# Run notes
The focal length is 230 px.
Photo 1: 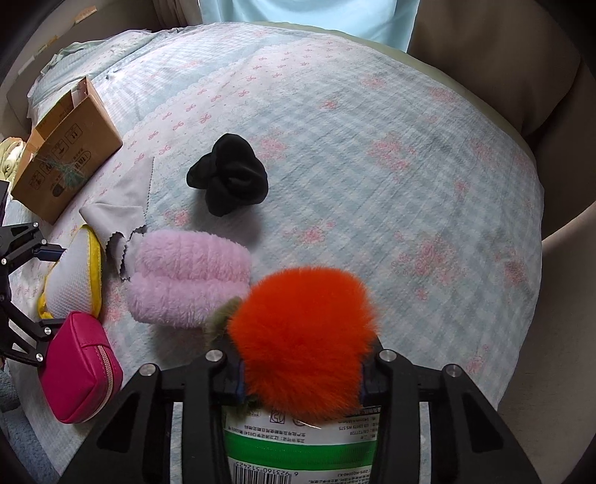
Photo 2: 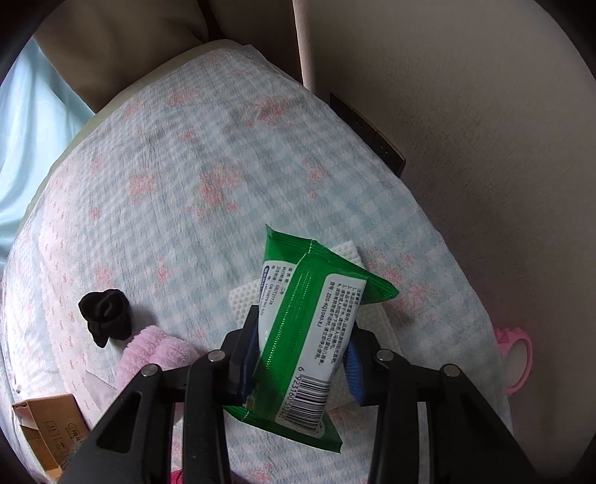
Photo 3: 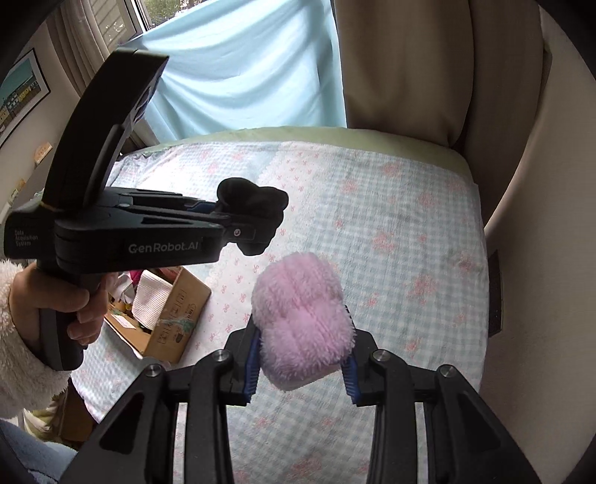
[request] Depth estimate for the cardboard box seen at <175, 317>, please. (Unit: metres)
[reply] 0.340
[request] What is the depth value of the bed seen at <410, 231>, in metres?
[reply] 0.395
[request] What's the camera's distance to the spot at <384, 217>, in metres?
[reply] 0.424
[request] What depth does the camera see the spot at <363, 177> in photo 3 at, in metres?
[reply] 0.490
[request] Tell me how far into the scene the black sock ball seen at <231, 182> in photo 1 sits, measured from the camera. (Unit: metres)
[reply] 0.130
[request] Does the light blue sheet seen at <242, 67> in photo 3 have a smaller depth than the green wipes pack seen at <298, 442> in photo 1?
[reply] no
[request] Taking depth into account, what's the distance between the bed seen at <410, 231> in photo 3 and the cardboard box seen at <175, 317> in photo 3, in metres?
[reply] 0.450
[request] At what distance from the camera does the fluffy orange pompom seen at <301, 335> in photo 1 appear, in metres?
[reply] 0.078
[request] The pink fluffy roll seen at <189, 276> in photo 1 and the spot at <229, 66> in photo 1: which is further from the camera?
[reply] spot at <229, 66> in photo 1
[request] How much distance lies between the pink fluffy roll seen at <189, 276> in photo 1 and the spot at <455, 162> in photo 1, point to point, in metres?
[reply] 0.259
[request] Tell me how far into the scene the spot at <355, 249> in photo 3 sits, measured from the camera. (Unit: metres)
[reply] 0.404
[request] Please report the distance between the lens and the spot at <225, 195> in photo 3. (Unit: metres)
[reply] 0.147
